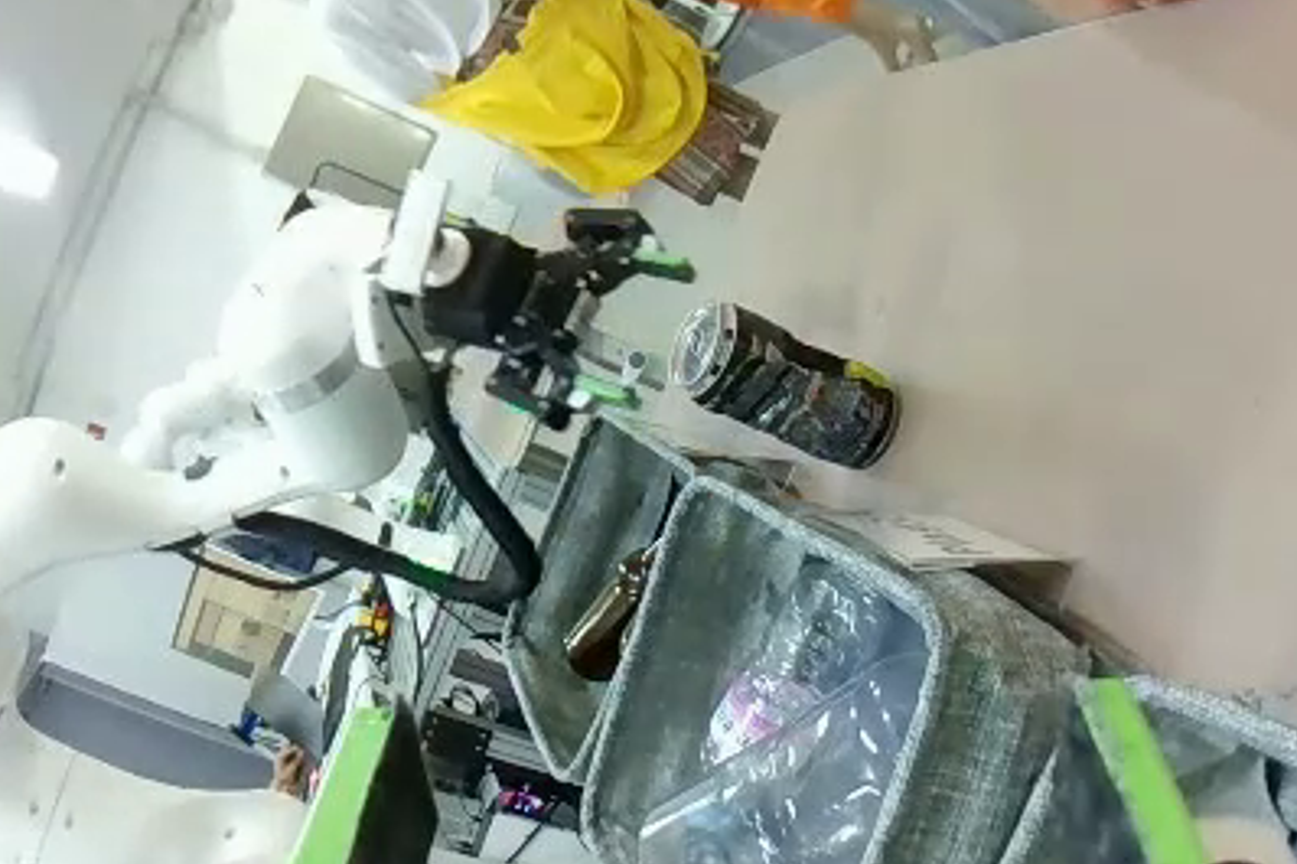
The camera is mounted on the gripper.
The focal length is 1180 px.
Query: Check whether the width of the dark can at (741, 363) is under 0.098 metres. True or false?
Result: True
